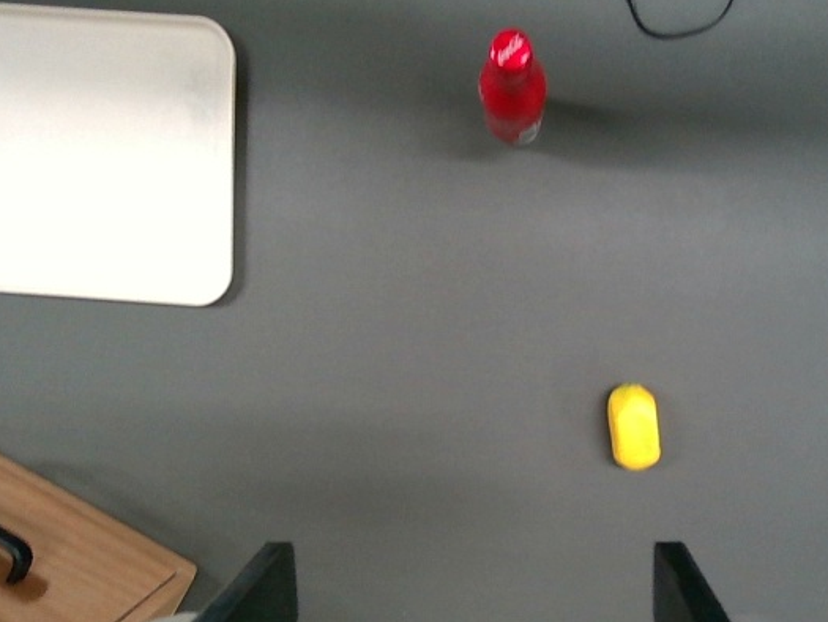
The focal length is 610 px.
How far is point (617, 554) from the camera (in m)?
0.62
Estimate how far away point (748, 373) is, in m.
0.59
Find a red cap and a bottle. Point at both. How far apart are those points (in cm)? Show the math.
Red cap: at (510, 52), depth: about 38.6 cm
Bottle: at (510, 84), depth: about 41.1 cm
Offset in the image plane: about 1.0 cm
Depth offset = 41.1 - 38.6 = 2.5 cm
Straight-line distance = sqrt(offset in the image plane^2 + depth offset^2) = sqrt(1.0^2 + 2.5^2) = 2.7 cm
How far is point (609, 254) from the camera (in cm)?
58.2
